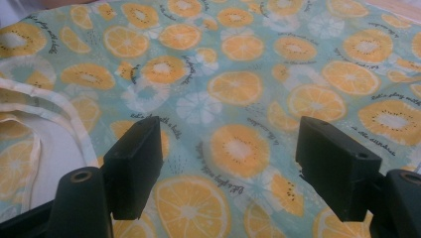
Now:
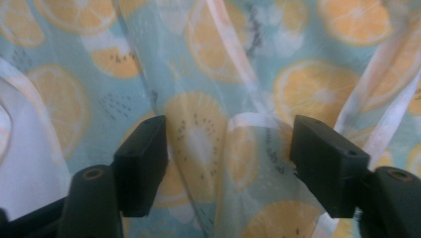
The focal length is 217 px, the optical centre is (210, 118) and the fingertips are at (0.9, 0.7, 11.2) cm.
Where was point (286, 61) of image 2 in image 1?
[211, 76]
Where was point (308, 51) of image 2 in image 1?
[222, 69]
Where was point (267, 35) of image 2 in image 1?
[197, 67]
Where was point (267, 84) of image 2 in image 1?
[203, 87]
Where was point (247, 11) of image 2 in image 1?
[183, 58]
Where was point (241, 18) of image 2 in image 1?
[181, 62]
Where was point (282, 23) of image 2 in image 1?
[204, 60]
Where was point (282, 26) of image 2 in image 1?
[205, 61]
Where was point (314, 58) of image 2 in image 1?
[226, 70]
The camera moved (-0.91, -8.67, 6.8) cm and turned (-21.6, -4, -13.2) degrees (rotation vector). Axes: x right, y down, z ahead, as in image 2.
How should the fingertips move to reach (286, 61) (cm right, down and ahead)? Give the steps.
In image 1: (211, 76)
Lens distortion: small
Without the rotation = (211, 76) rotated by (21.6, 4, 13.2) degrees = (249, -17)
Parallax in y = -17 - 61 = -78 px
Pixels from centre = -17 - 118 = -135 px
Depth = (focal length * move down - pixels from centre * move ahead) / parallax = (217 * (-8.67) - (-135) * 6.8) / (-78) = (-1881.39 - (-918)) / (-78) = -963.39 / (-78) = 12.4 cm
Right of the camera = (x - centre x) * depth / focal length = (286 - 210) * 12.4 / 217 = 4.3 cm
Down from the camera = (y - centre y) * depth / focal length = (61 - 118) * 12.4 / 217 = -3.3 cm
From the fingertips = (right, down, depth) - fingertips = (4.3, -3.3, 12.4) - (0.9, 0.7, 11.2) = (3.4, -4.0, 1.2) cm
Between the fingers? no
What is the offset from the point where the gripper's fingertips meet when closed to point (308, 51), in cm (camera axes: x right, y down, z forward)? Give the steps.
In image 1: (222, 69)
Lens distortion: small
Without the rotation = (222, 69) rotated by (21.6, 4, 13.2) degrees = (264, -23)
Parallax in y = -23 - 51 = -74 px
Pixels from centre = -23 - 118 = -141 px
Depth = (focal length * move down - pixels from centre * move ahead) / parallax = (217 * (-8.67) - (-141) * 6.8) / (-74) = (-1881.39 - (-958.8)) / (-74) = -922.59 / (-74) = 12.5 cm
Right of the camera = (x - centre x) * depth / focal length = (308 - 210) * 12.5 / 217 = 5.6 cm
Down from the camera = (y - centre y) * depth / focal length = (51 - 118) * 12.5 / 217 = -3.9 cm
From the fingertips = (right, down, depth) - fingertips = (5.6, -3.9, 12.5) - (0.9, 0.7, 11.2) = (4.7, -4.6, 1.3) cm
Between the fingers? no
